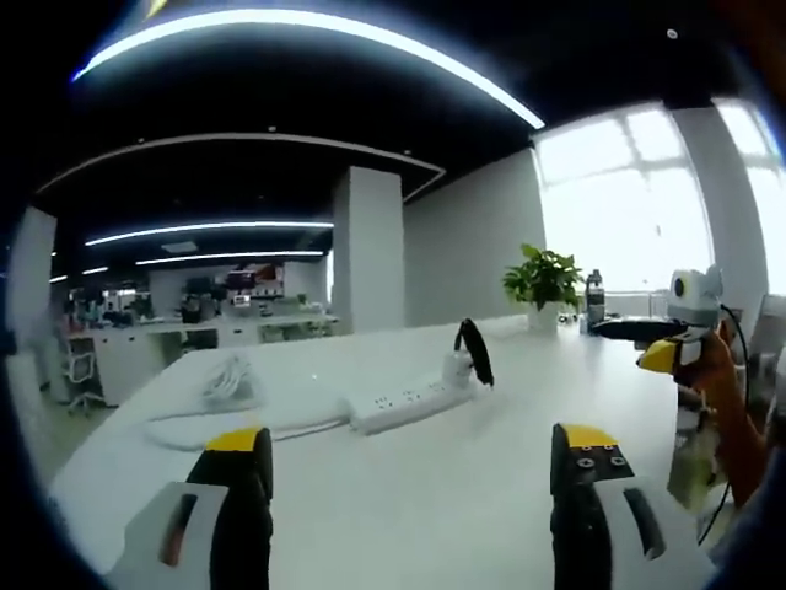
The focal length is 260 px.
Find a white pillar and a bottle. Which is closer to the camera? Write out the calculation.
White pillar: at (366, 197), depth ≈ 294.1 cm
Bottle: at (596, 295), depth ≈ 76.3 cm
Comparison: 76.3 < 294.1
Closer: bottle
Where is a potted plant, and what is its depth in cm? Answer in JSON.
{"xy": [544, 282], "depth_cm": 91.6}
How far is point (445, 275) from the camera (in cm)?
348.4
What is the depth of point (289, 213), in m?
4.13
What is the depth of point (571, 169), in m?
1.89
